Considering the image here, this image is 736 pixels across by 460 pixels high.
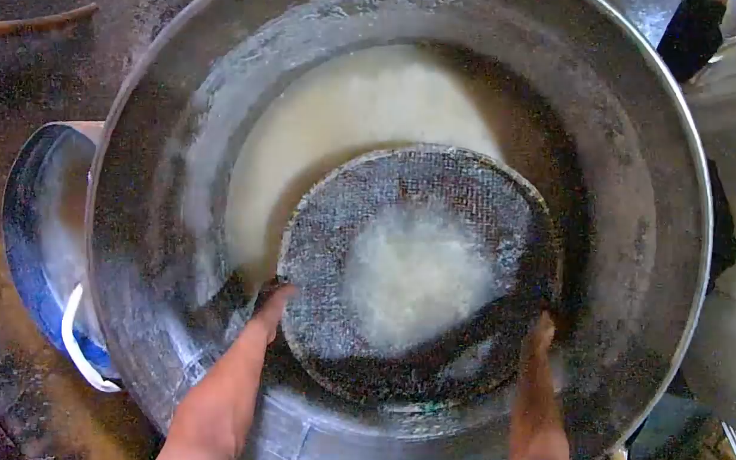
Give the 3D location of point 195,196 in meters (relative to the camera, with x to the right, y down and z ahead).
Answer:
(-0.297, -0.052, 0.585)

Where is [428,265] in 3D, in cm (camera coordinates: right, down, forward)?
(12.2, 7.3, 73.3)

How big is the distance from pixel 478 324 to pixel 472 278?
96 mm

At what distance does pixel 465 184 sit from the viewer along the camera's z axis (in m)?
0.66

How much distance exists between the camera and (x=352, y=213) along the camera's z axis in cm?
70.2

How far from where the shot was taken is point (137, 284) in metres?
0.45

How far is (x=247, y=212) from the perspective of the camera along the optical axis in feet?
2.54

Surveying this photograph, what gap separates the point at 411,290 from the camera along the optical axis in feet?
2.46

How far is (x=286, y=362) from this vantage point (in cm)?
69.2

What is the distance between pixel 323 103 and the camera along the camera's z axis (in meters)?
0.69

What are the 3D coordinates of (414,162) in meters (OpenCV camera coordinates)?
(0.083, -0.119, 0.647)

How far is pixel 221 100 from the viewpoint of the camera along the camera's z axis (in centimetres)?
49.7

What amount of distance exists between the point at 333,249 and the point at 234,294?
23.6cm

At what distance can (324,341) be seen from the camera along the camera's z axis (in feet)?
2.46
